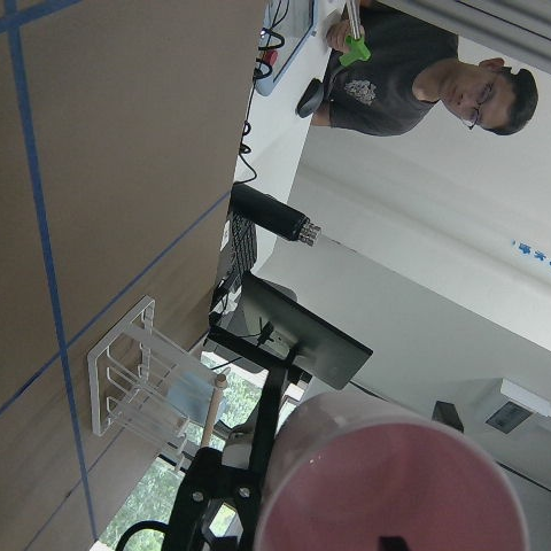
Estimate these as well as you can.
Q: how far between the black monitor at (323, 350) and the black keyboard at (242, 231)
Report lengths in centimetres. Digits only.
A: 38.3
